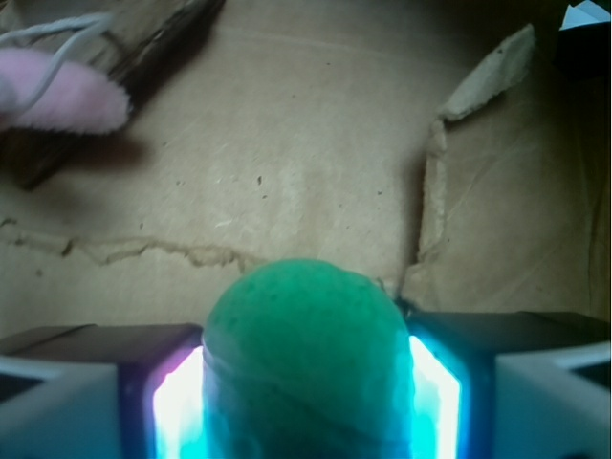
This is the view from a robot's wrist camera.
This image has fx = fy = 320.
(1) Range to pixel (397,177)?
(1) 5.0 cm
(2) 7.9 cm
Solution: 2
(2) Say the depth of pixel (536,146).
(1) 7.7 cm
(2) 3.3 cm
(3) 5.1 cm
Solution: 1
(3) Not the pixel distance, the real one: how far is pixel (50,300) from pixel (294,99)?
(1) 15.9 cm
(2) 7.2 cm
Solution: 2
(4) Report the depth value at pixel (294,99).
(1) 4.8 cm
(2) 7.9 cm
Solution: 2
